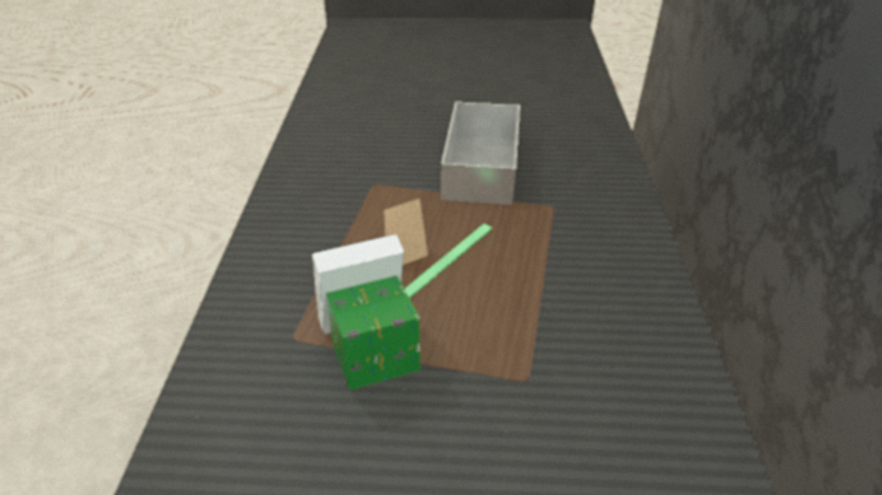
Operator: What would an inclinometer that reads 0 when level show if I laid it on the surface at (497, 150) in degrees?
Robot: 0°
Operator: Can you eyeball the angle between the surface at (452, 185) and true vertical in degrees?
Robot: 0°
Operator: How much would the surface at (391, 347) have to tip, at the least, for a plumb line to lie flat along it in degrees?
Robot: 0°
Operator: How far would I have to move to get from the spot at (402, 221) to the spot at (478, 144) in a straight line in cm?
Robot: 34 cm
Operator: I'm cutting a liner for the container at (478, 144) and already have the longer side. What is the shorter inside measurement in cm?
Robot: 11 cm
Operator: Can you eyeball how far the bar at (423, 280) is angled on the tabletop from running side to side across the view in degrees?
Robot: 53°
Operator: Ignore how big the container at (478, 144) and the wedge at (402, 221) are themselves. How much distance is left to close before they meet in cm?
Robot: 13 cm
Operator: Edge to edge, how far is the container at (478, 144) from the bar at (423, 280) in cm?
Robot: 6 cm
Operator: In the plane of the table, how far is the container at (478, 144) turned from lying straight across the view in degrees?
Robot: 83°
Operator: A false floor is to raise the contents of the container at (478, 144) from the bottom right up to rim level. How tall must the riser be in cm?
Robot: 6 cm
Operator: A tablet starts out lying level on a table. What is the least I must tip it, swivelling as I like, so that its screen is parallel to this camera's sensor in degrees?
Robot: 52°
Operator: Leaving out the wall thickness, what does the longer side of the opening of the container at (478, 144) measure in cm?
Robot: 21 cm
